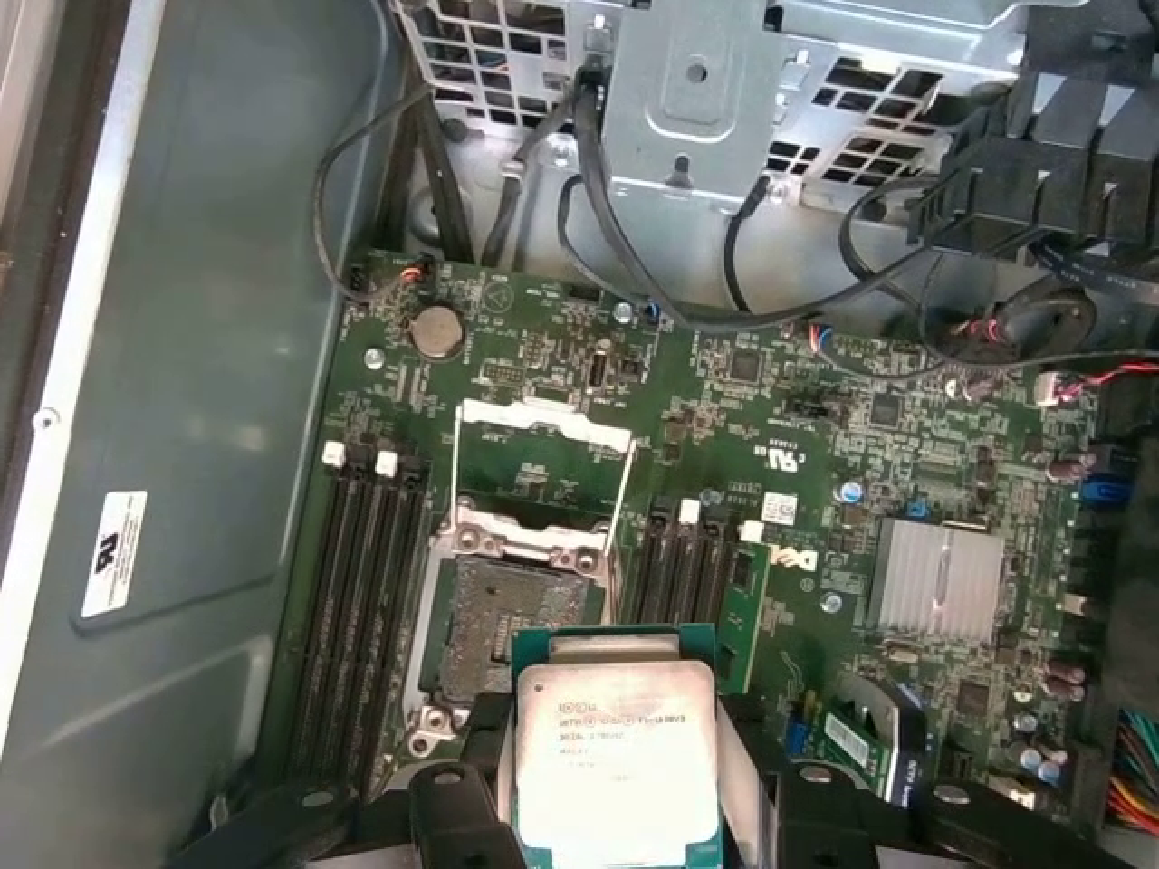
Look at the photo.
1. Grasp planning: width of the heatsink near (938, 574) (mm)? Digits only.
46
